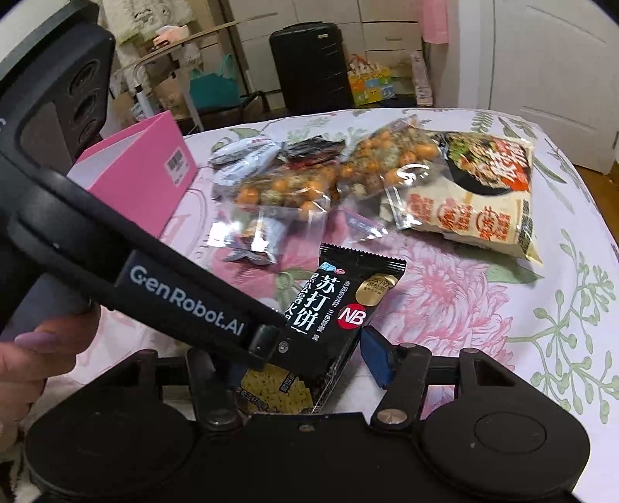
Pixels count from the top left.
Between the pink box at column 143, row 174 and the spot at column 378, row 100, the one lying at greater depth is the spot at column 378, row 100.
The vector from the pink box at column 143, row 174 to the spot at column 243, row 25 has a length of 1.55 m.
The real-world distance between the spot at column 483, row 209 and the spot at column 214, row 409 is approximately 0.22 m.
Of the spot at column 156, row 55 and the spot at column 243, row 25, nearest the camera position is the spot at column 156, row 55.
The 3D distance between the spot at column 378, row 100 and the spot at column 493, row 207 comes to 1.59 m.
The image puts the spot at column 493, row 207 at a depth of 0.19 m.
The z-distance from the camera to the spot at column 483, row 209 is 0.19 m.
